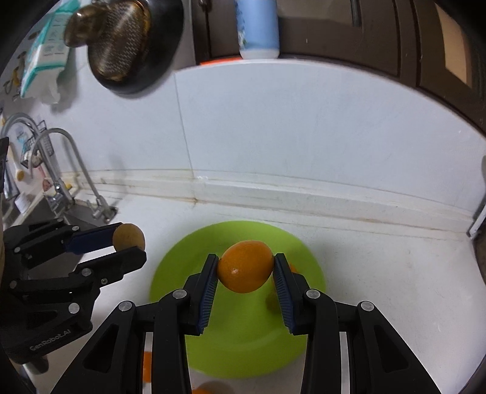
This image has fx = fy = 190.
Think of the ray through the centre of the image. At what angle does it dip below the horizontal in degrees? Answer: 38
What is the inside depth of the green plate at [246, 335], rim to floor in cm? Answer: 1.6
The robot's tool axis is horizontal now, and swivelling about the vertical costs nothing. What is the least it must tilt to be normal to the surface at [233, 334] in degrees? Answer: 86
